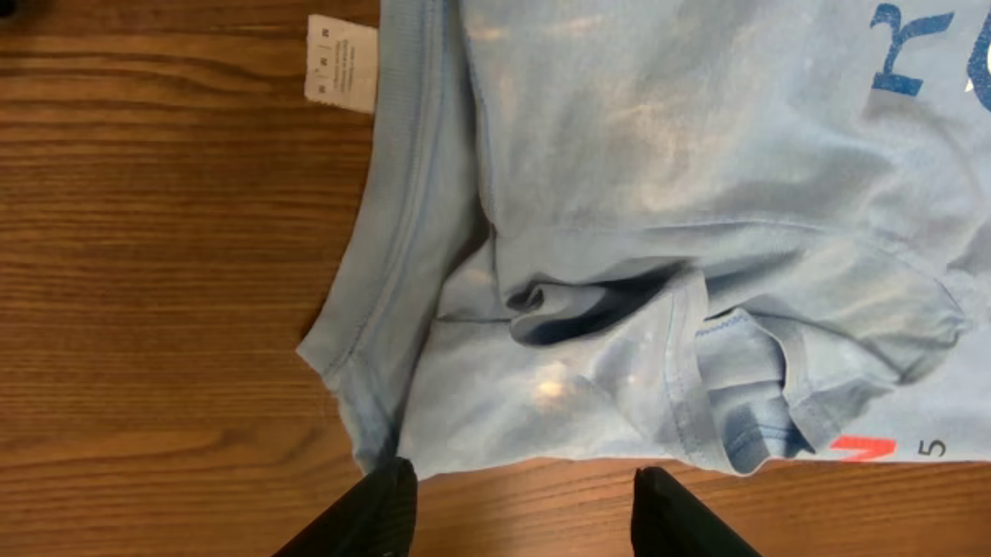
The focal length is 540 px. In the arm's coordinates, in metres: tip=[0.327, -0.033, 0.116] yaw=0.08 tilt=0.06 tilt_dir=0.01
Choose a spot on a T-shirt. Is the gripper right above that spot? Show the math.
T-shirt: pixel (699, 257)
Where the gripper would land: (507, 240)
Error right in the image: about 0.078 m
Error up in the image: about -0.008 m
Image right, in the arm's axes = (cos(yaw), sin(yaw)) = (cos(0.08), sin(0.08)) = (0.997, 0.080)
Image up, in the arm's axes = (-sin(yaw), cos(yaw)) = (-0.080, 0.997)
Move = error right * image right + error up * image up = 0.078 * (0.997, 0.080) + (-0.008) * (-0.080, 0.997) = (0.078, -0.002) m
New position = tip + move = (0.327, -0.033) + (0.078, -0.002) = (0.405, -0.035) m
Length of the move = sqrt(0.078^2 + (-0.002)^2) = 0.078 m
Lined up (within 0.02 m)? 0.078 >= 0.02, so no
